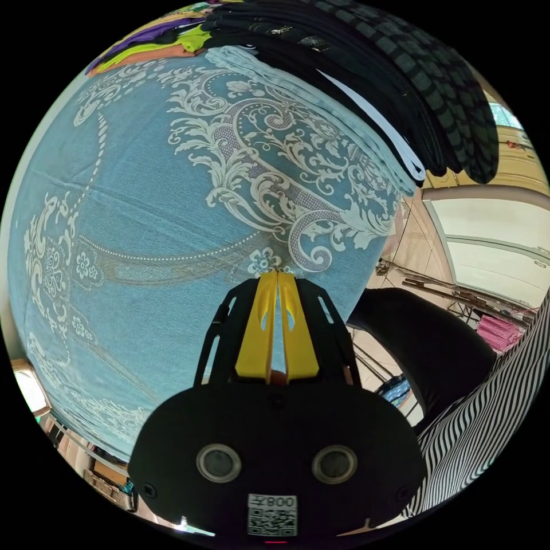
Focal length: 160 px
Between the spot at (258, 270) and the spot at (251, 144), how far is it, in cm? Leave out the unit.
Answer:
20.2
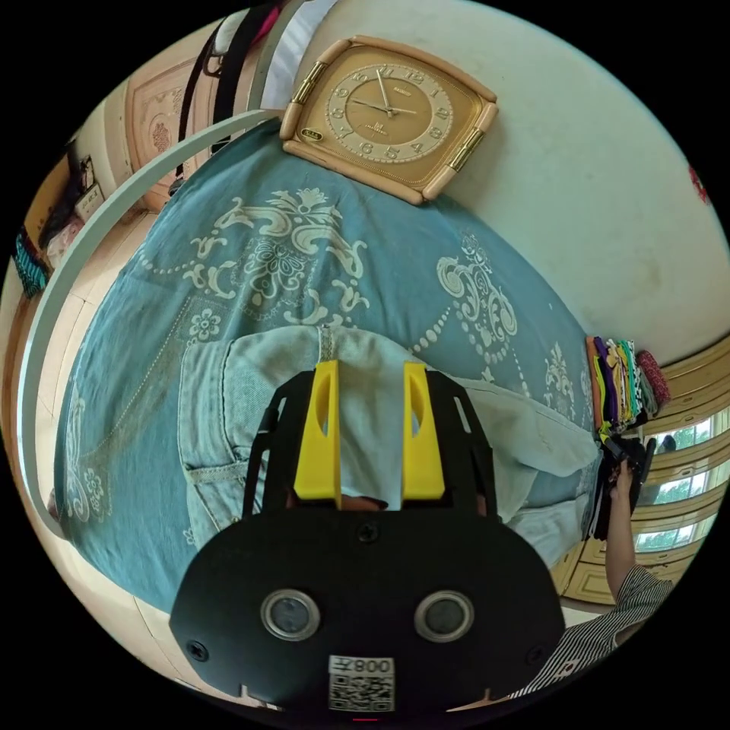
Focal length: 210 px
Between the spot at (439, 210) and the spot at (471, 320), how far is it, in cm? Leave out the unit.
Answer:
36.9
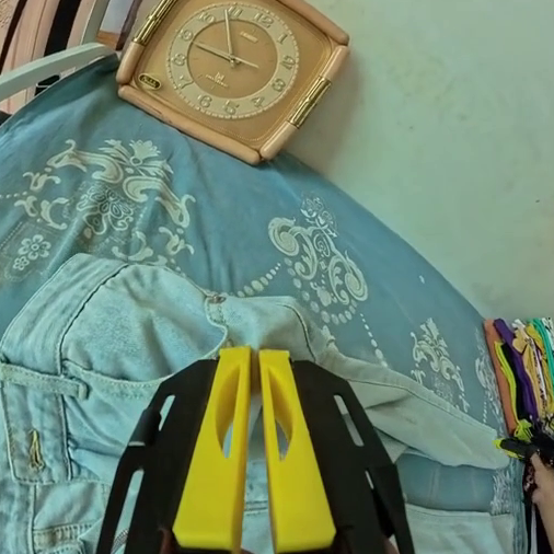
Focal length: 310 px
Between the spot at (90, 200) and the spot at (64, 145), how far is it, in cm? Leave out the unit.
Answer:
17.3
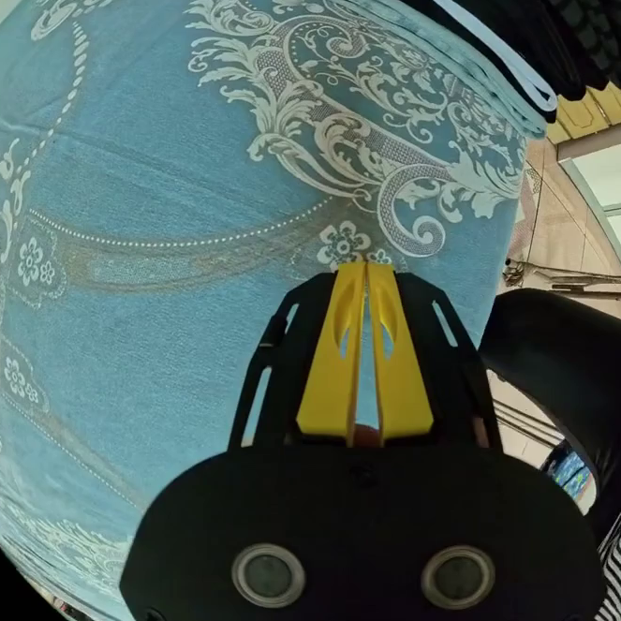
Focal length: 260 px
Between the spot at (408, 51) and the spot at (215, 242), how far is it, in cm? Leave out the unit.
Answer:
36.5
